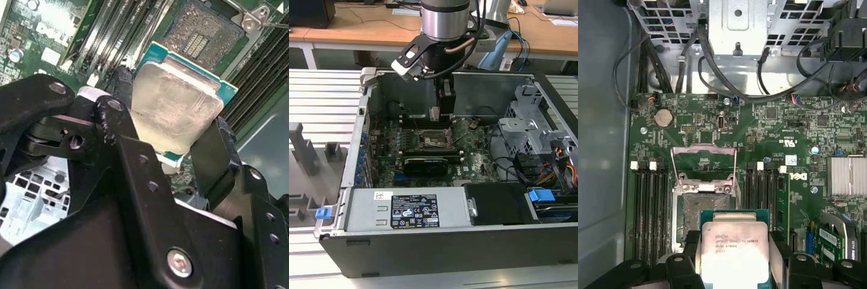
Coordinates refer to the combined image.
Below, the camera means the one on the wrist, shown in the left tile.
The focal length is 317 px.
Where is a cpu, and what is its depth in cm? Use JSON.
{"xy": [178, 107], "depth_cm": 14.4}
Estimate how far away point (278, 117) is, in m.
0.268
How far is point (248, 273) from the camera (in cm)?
7.5
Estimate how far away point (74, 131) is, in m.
0.104
